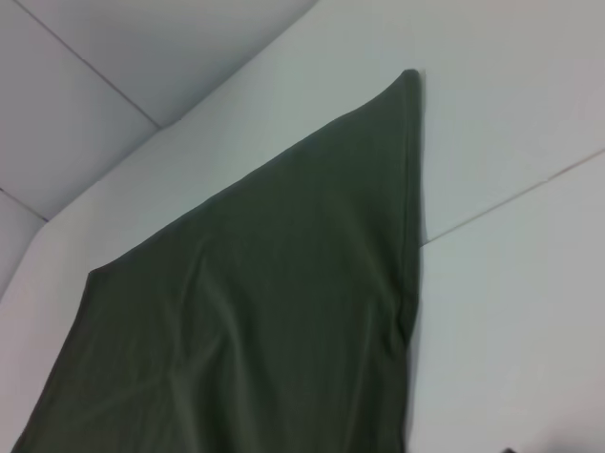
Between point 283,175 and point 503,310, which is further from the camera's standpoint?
point 283,175

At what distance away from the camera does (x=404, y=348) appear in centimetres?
34.7

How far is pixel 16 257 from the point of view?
1142 millimetres

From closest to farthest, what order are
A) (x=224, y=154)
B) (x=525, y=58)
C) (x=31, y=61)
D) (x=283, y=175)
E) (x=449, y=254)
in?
(x=449, y=254) < (x=525, y=58) < (x=283, y=175) < (x=224, y=154) < (x=31, y=61)

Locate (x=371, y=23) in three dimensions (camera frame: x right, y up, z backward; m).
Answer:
(0.082, 0.240, -0.688)

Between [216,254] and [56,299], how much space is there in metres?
0.385

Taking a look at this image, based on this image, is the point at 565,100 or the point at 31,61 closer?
the point at 565,100

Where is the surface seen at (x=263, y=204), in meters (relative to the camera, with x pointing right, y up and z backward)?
(-0.039, 0.022, -0.589)

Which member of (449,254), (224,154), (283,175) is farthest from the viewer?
(224,154)

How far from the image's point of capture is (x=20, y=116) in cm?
103.4

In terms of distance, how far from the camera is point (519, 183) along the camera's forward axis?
369 millimetres

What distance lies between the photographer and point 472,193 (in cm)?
39.3

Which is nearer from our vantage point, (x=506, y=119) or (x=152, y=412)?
(x=506, y=119)

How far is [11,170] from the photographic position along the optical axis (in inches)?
44.08

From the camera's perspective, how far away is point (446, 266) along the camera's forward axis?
14.55 inches

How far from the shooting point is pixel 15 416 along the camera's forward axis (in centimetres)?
70.1

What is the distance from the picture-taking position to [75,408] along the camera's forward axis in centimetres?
59.9

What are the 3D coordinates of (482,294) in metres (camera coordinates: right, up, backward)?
(0.105, -0.040, -0.337)

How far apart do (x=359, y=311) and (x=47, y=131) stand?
2.808ft

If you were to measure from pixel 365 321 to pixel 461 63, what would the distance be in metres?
0.254

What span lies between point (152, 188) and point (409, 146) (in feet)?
1.656

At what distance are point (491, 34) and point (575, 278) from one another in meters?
0.274

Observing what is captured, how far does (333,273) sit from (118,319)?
0.327 meters
